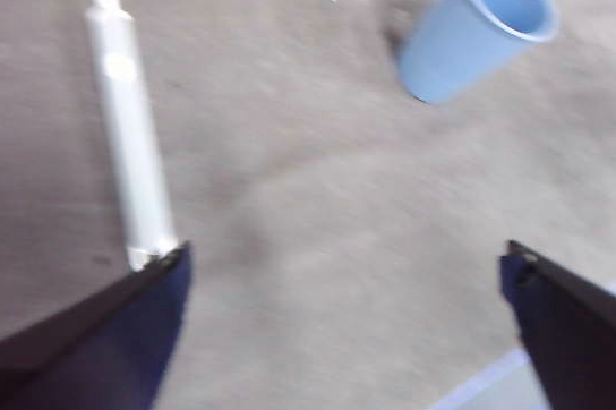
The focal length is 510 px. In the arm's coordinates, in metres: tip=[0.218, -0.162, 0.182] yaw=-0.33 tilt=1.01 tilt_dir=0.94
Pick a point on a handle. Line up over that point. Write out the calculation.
Handle: pixel (117, 59)
Going straight down, the gripper lands at: (204, 379)
Gap right in the image ~ -0.082 m
Gap up in the image ~ 0.161 m
Image right, in the arm's axes = (cos(yaw), sin(yaw)) = (cos(-0.33), sin(-0.33)) = (0.946, -0.324)
Image up, in the arm's axes = (-sin(yaw), cos(yaw)) = (0.324, 0.946)
Move = gap right * image right + gap up * image up = -0.082 * (0.946, -0.324) + 0.161 * (0.324, 0.946) = (-0.025, 0.179) m
Goal = tip + move = (0.218, -0.162) + (-0.025, 0.179) = (0.193, 0.017) m
Length of the move = sqrt((-0.025)**2 + 0.179**2) = 0.181 m
Lined up before moving (within 0.02 m)? 0.181 >= 0.02, so no
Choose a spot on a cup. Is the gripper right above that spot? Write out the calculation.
Cup: pixel (446, 47)
Going straight down, the gripper lands at: (204, 379)
Gap right in the image ~ 0.123 m
Gap up in the image ~ 0.219 m
Image right, in the arm's axes = (cos(yaw), sin(yaw)) = (cos(-0.33), sin(-0.33)) = (0.946, -0.324)
Image up, in the arm's axes = (-sin(yaw), cos(yaw)) = (0.324, 0.946)
Move = gap right * image right + gap up * image up = 0.123 * (0.946, -0.324) + 0.219 * (0.324, 0.946) = (0.187, 0.167) m
Goal = tip + move = (0.218, -0.162) + (0.187, 0.167) = (0.405, 0.005) m
Length of the move = sqrt(0.187**2 + 0.167**2) = 0.251 m
Lined up (within 0.02 m)? 0.251 >= 0.02, so no
